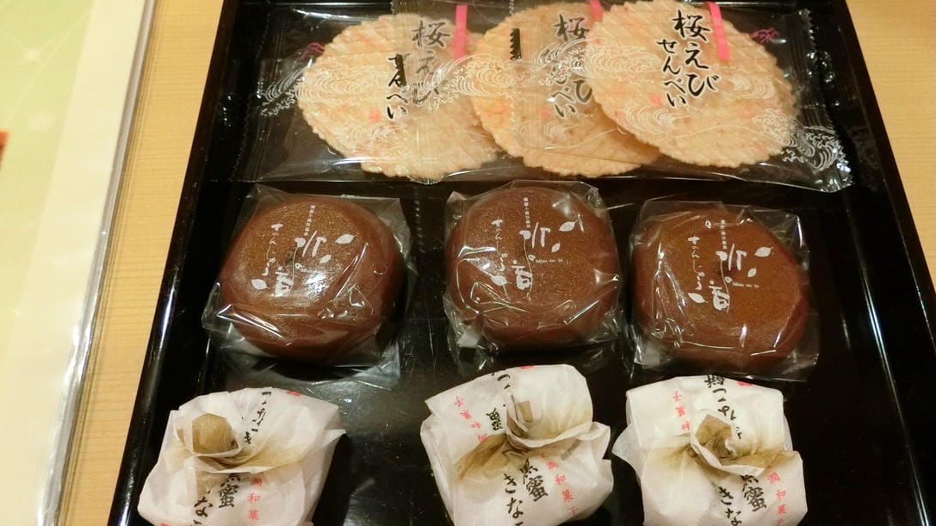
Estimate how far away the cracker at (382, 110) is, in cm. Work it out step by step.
Edge pixels: (346, 27), (474, 169)
Physical size ≈ 8.0 cm
Size in pixels = √((474 − 346)² + (169 − 27)²) = 191 px
Focal length ≈ 750 px
Depth = focal length × physical size ÷ size in pixels = 750 × 8.0 ÷ 191 = 31.4 cm
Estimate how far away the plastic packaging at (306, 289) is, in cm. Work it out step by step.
Edge pixels: (211, 293), (404, 291)
Physical size ≈ 6.8 cm
Size in pixels = √((404 − 211)² + (293 − 291)²) = 193 px
Depth = focal length × physical size ÷ size in pixels = 750 × 6.8 ÷ 193 = 26.4 cm
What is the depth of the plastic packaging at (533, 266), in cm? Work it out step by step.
Edge pixels: (446, 266), (621, 266)
Physical size ≈ 6.3 cm
Size in pixels = 621 − 446 = 175 px
Depth = focal length × physical size ÷ size in pixels = 750 × 6.3 ÷ 175 = 27.0 cm
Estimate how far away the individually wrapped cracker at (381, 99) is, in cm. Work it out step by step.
Edge pixels: (247, 165), (517, 165)
Physical size ≈ 11.3 cm
Size in pixels = 517 − 247 = 270 px
Depth = focal length × physical size ÷ size in pixels = 750 × 11.3 ÷ 270 = 31.4 cm
